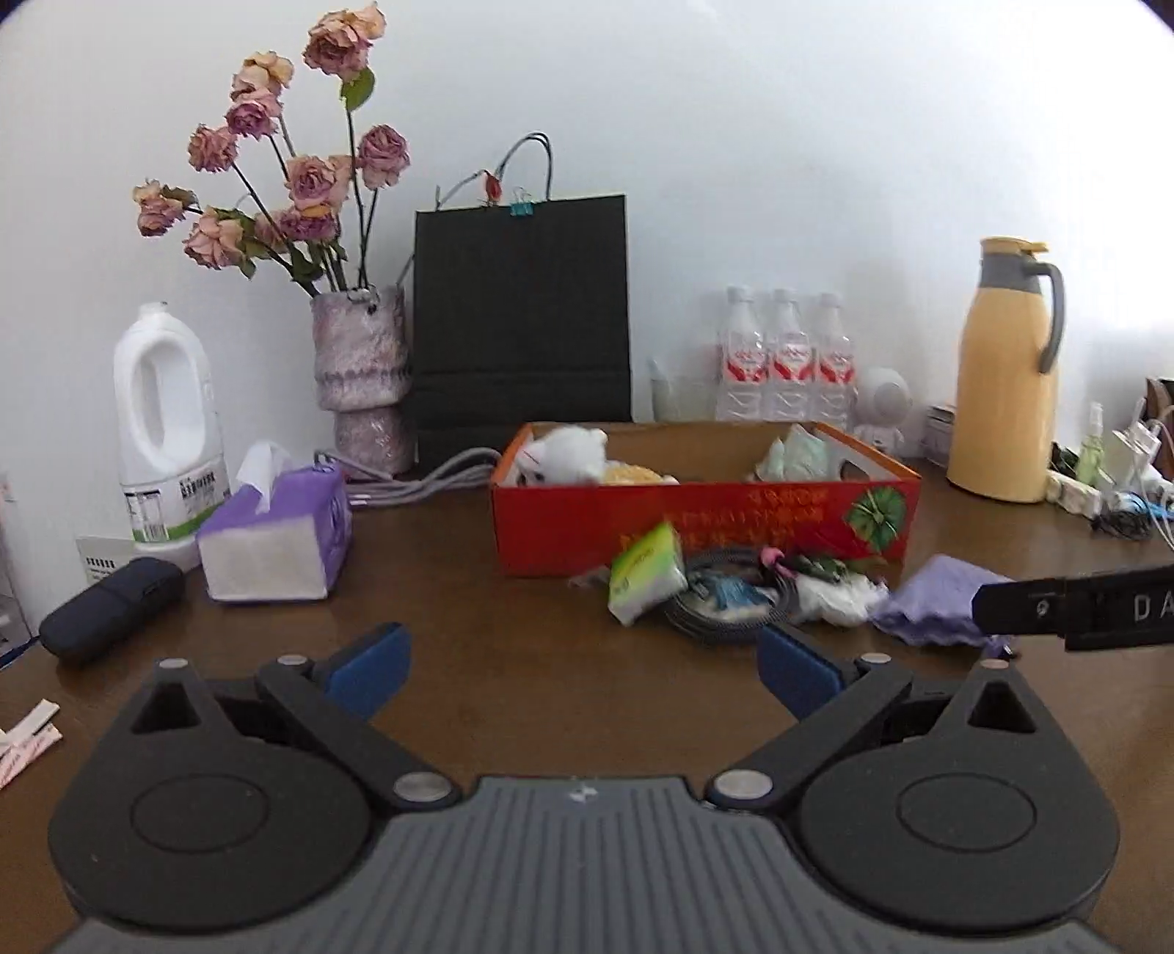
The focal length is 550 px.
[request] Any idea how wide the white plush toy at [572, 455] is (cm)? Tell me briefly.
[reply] Something like 4.0 cm.
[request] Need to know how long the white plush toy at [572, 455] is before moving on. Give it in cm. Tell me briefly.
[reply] I'd say 6.0 cm.
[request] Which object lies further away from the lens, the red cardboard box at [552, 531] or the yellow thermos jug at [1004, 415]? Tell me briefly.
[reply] The yellow thermos jug lies farther out.
